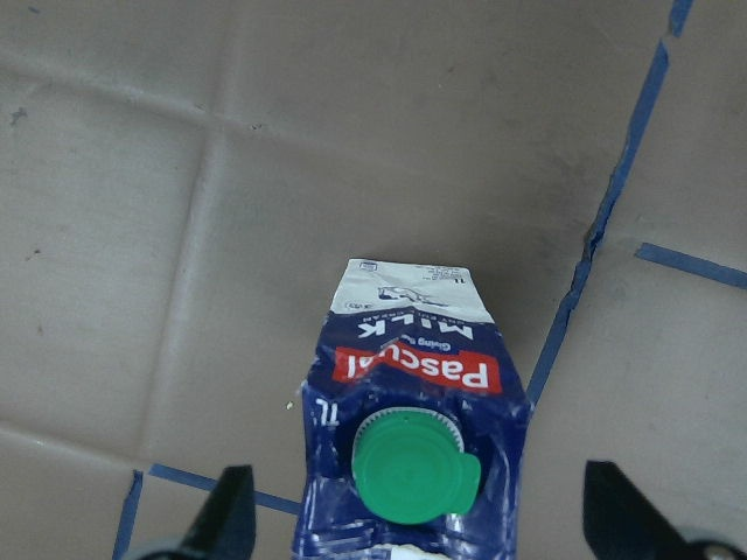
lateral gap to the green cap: Left 0.1cm
